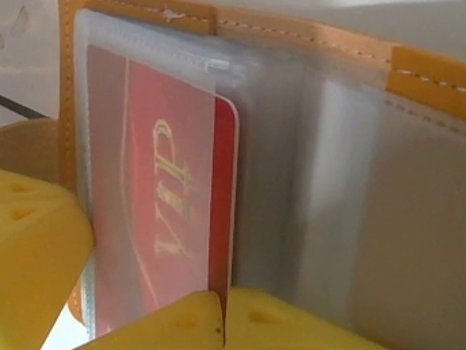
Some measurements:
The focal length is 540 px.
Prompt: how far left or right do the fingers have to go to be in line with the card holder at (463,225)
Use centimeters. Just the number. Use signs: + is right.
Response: 3.2

